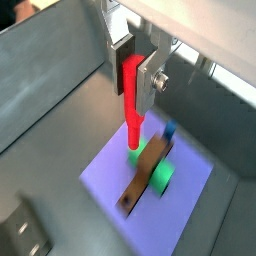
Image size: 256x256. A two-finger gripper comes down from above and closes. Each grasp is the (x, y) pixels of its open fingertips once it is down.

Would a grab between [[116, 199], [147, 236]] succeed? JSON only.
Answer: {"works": false, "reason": "off_balance"}

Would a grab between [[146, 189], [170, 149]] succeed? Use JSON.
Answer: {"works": true}

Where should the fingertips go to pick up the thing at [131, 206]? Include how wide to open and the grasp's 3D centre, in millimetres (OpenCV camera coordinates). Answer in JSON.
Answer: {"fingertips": [[137, 155], [171, 186]], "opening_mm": 84, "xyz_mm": [59, 67, 324]}

